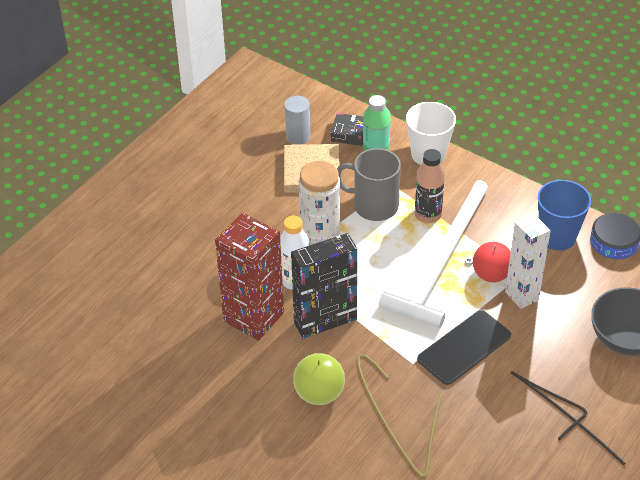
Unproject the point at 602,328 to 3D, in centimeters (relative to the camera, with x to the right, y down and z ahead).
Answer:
(46.5, 14.6, 222.5)

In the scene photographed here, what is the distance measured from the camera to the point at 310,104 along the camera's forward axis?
2.622 m

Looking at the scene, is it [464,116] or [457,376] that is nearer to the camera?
[457,376]

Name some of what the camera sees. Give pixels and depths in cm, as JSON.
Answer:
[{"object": "can", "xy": [615, 236], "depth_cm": 233.1}, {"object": "box", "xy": [347, 129], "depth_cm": 253.6}]

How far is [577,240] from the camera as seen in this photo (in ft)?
7.787

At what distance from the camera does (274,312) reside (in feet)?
7.333

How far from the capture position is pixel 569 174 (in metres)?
3.734

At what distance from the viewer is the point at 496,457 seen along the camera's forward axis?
2.072 metres

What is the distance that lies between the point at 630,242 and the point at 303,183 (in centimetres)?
57.2

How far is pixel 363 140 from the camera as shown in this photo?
2521 millimetres

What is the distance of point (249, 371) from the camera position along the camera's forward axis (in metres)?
2.189

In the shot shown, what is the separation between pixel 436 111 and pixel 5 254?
0.820 metres

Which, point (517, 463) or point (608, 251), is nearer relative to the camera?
point (517, 463)

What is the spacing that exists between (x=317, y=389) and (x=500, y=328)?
34.4cm

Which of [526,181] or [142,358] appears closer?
[142,358]

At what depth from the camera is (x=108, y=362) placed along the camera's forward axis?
2.205m

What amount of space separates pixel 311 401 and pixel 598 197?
178.2cm

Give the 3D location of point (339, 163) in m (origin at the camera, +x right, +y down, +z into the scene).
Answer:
(0.036, -0.142, 2.511)
